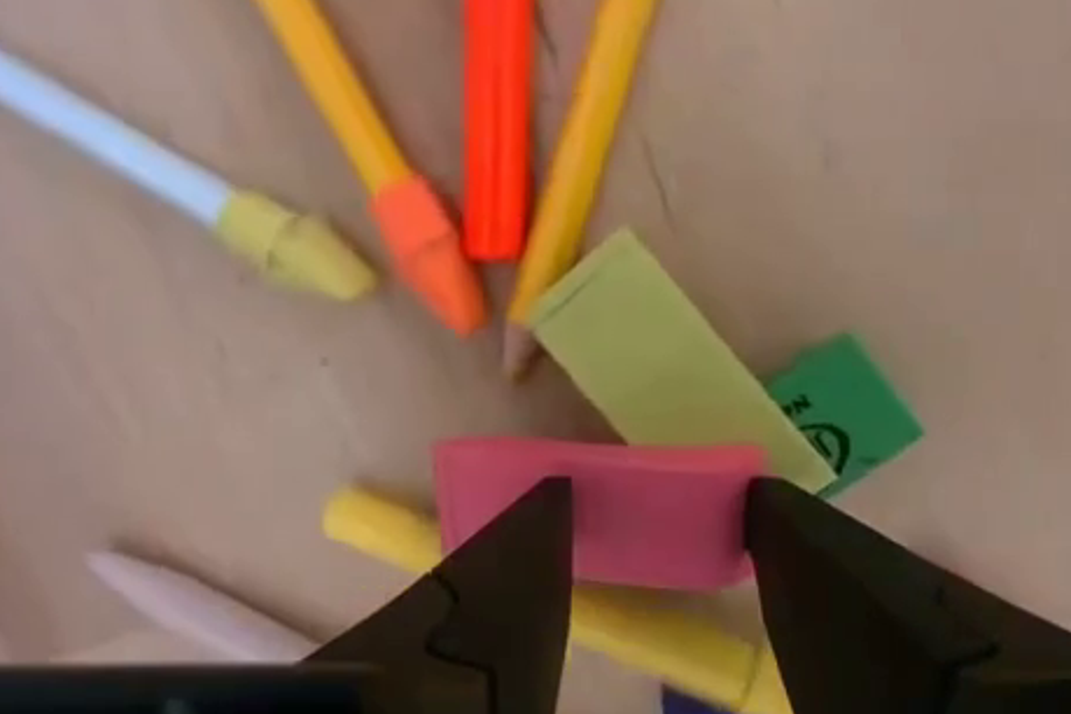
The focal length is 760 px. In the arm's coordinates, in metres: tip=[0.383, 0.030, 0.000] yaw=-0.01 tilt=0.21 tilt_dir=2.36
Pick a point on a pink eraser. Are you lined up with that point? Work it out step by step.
Pink eraser: at (598, 512)
Where the gripper would land: (676, 502)
Offset right in the picture ~ -0.010 m
Offset up in the picture ~ 0.000 m
Picture right, in the arm's axes = (cos(yaw), sin(yaw)) = (cos(-0.01), sin(-0.01)) = (1.000, -0.010)
Picture up, in the arm's axes = (-sin(yaw), cos(yaw)) = (0.010, 1.000)
Move = offset right * picture right + offset up * picture up = -0.010 * (1.000, -0.010) + 0.000 * (0.010, 1.000) = (-0.010, 0.000) m
New position = tip + move = (0.383, 0.030) + (-0.010, 0.000) = (0.373, 0.030) m
Distance to move = sqrt((-0.010)**2 + 0.000**2) = 0.010 m
Lined up (within 0.02 m)? 0.010 < 0.02, so yes
